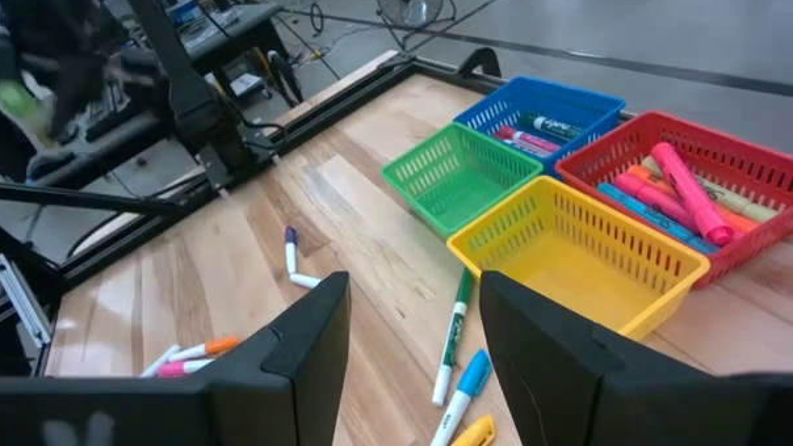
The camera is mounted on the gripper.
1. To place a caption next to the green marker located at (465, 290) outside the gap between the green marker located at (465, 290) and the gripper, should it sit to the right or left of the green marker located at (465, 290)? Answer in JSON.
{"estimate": "right"}
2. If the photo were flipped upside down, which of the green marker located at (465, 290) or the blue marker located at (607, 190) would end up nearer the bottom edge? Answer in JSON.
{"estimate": "the blue marker"}
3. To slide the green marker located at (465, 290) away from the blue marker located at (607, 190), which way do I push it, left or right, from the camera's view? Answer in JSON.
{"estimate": "left"}
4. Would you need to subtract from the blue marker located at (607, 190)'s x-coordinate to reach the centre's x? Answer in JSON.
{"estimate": "yes"}
